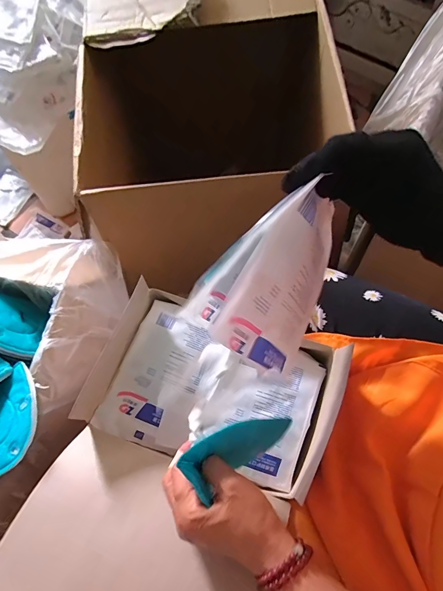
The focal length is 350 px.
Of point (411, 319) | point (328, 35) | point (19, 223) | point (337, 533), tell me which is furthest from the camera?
point (19, 223)

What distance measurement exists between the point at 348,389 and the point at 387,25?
121.6cm

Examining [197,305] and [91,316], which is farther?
[91,316]

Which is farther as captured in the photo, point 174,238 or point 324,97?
point 324,97

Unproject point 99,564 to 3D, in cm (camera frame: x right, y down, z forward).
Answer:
(-11.6, 26.0, 30.4)

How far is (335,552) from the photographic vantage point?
31.5cm

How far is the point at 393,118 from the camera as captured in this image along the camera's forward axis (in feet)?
2.115

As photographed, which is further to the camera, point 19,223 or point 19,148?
point 19,223

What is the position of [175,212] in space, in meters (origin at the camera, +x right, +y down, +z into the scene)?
(-0.063, -0.111, 0.543)

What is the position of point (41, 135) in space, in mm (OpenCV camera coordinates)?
(-428, -367, 957)

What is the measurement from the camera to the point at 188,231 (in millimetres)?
557

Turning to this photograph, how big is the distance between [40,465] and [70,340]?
0.152 metres

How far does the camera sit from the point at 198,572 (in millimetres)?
301

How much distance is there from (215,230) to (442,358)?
14.20 inches

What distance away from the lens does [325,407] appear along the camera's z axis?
407mm

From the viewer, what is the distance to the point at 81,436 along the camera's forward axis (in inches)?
15.63

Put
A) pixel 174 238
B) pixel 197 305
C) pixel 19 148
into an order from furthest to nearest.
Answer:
pixel 19 148 > pixel 174 238 > pixel 197 305

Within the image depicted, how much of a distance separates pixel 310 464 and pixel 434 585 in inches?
6.23

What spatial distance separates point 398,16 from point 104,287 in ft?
3.910

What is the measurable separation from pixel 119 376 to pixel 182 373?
78mm

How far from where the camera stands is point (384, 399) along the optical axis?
1.236 feet

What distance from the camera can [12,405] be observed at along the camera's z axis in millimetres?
397

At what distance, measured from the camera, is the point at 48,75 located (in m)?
0.920
